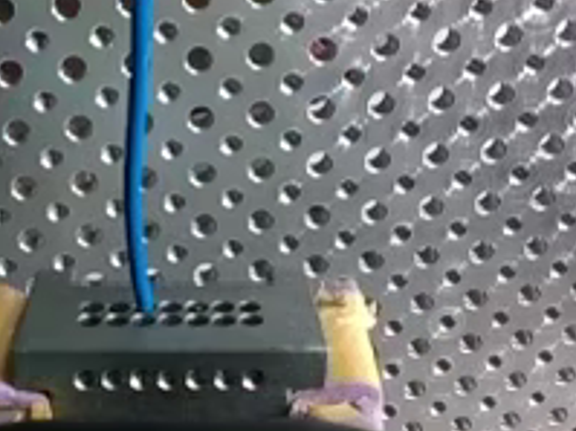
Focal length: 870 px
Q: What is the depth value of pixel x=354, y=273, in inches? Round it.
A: around 13 inches
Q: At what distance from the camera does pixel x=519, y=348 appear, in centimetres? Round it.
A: around 35 centimetres
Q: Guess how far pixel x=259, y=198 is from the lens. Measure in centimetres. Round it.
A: around 30 centimetres
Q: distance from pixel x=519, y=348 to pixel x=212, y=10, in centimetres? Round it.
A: around 18 centimetres
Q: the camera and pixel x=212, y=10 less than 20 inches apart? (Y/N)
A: Y
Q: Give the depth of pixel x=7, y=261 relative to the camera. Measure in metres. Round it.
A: around 0.29 metres
